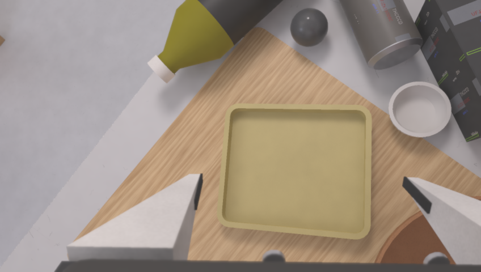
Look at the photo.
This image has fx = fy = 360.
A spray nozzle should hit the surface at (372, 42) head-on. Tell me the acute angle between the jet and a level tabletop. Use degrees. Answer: 43 deg
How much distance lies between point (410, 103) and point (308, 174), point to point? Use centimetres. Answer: 12.4 cm
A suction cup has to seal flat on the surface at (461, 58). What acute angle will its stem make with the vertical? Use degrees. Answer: 90 deg
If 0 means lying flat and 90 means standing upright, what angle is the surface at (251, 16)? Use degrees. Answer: 75 deg
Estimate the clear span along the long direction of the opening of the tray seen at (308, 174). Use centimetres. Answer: 13.8 cm
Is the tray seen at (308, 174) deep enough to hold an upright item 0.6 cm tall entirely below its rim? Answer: yes
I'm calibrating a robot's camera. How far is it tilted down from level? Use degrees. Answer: 73 deg
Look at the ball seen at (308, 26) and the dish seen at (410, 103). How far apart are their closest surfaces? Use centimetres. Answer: 9.1 cm
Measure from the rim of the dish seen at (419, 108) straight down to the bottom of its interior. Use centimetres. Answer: 1.5 cm
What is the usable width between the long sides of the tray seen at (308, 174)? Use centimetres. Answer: 11.9 cm
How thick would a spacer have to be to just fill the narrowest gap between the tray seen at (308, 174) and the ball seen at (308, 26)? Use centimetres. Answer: 6.4 cm
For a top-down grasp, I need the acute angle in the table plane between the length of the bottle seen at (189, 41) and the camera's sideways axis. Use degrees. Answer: 41 deg
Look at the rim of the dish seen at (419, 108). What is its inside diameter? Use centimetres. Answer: 4.7 cm
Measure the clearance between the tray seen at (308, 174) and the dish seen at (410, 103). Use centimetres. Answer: 1.6 cm
